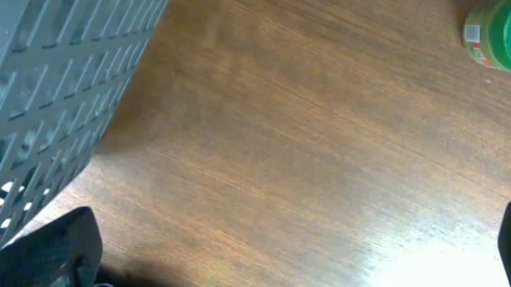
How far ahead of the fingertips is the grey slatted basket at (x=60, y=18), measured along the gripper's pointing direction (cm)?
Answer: ~11 cm
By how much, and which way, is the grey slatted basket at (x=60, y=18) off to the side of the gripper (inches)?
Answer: Left: 4 in
